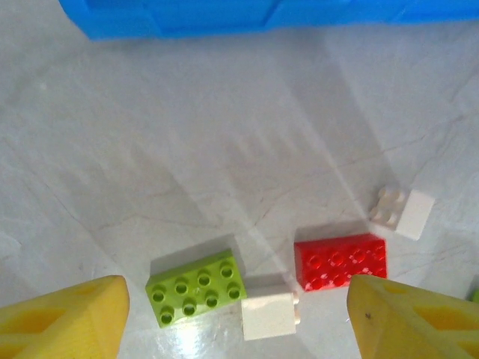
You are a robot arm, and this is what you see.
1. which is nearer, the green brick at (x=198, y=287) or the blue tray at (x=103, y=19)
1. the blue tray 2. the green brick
1. the blue tray
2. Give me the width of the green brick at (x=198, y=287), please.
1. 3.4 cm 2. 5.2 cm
1. 3.4 cm
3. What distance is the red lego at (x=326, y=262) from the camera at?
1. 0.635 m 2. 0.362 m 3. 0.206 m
3. 0.206 m
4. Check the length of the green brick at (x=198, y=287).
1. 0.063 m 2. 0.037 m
1. 0.063 m
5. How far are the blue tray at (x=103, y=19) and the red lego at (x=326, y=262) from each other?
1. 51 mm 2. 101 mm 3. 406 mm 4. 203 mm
4. 203 mm
